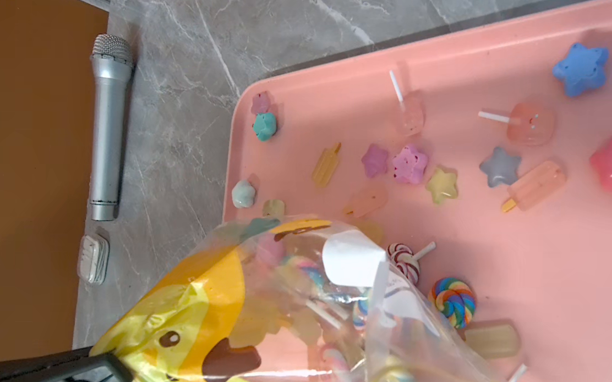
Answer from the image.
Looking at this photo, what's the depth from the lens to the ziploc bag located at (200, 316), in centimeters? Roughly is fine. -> 17 cm.
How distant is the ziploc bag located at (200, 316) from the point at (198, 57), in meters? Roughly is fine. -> 0.35 m.
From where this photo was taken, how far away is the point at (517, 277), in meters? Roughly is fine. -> 0.18 m.
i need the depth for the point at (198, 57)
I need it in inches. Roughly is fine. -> 18 in.
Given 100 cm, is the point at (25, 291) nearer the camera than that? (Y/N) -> Y.
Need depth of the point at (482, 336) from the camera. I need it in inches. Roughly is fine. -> 7 in.
